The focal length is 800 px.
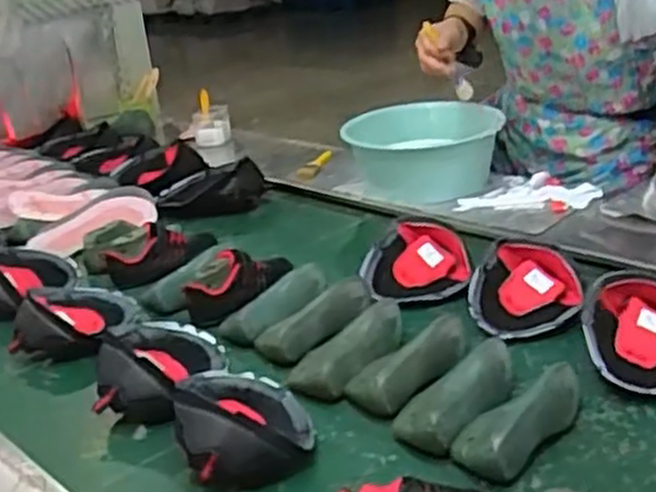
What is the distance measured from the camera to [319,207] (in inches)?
63.77

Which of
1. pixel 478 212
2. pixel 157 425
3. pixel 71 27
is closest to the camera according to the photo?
pixel 157 425

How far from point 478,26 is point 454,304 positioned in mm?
691

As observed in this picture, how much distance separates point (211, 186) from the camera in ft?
5.345

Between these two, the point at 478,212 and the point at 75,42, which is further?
the point at 75,42

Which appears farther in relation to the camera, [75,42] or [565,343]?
[75,42]

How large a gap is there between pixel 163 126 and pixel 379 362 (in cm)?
157.5

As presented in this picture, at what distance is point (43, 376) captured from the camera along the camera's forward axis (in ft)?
3.573

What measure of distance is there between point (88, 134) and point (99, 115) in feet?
0.489

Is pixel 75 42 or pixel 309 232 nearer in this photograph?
pixel 309 232

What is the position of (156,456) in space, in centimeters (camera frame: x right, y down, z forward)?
(-18.9, 23.1, 89.0)

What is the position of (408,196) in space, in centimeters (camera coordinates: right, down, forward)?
(15.4, -9.5, 152.7)

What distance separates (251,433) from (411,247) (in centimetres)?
49.9

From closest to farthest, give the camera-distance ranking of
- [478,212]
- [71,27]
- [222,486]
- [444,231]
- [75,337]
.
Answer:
[222,486]
[75,337]
[444,231]
[478,212]
[71,27]

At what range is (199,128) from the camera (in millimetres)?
2074

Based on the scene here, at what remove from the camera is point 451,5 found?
160.3 cm

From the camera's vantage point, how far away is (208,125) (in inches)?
81.70

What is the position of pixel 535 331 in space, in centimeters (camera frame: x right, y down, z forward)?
(27.4, 11.3, 105.4)

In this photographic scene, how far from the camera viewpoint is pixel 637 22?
4.346ft

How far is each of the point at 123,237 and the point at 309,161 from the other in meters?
0.582

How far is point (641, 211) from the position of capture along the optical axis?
4.343 feet

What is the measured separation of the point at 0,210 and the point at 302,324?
2.812ft

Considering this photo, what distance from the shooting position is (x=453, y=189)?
152.1 cm
